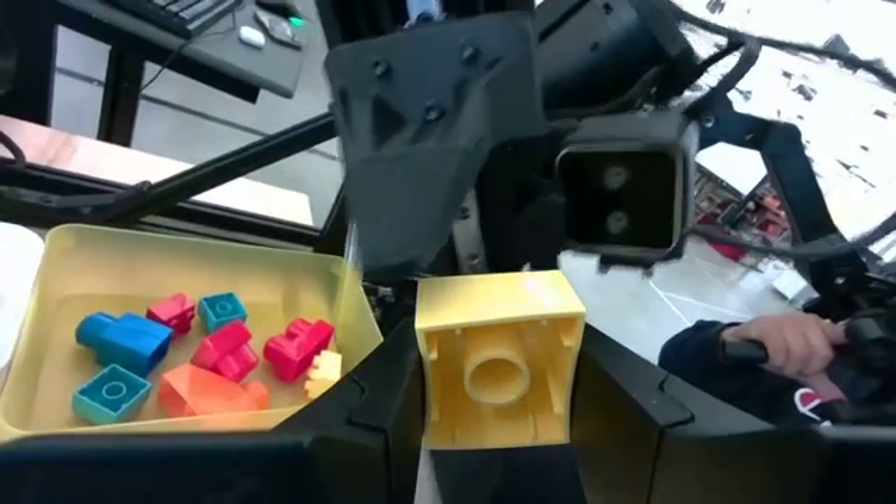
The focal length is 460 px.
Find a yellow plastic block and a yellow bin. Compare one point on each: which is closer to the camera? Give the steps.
Yellow plastic block: pixel (499, 321), depth ~ 8.3 cm
Yellow bin: pixel (109, 268), depth ~ 39.3 cm
Compare the depths: 8.3 < 39.3
Closer: yellow plastic block
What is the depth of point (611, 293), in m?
3.041
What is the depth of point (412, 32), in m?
0.117
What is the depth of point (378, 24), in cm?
13.4
